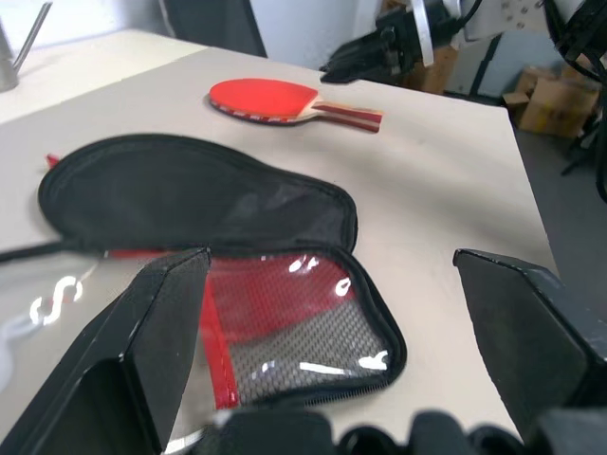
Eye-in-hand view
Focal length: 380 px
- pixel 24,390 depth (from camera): 0.196 metres
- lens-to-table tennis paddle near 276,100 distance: 0.556 metres
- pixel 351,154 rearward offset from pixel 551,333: 0.385 metres
